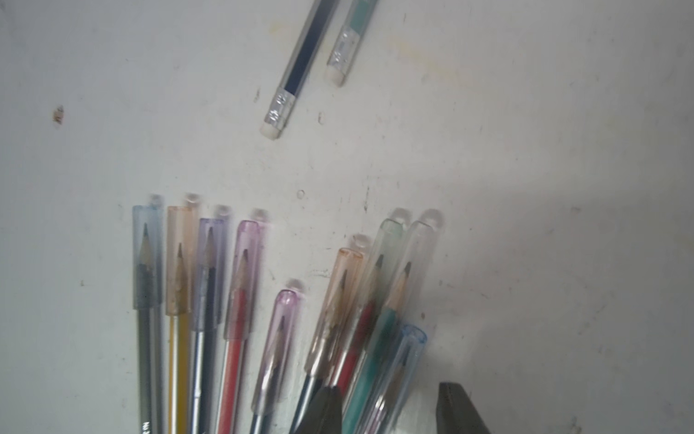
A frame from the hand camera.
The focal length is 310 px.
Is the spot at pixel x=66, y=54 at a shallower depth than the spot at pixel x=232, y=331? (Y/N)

N

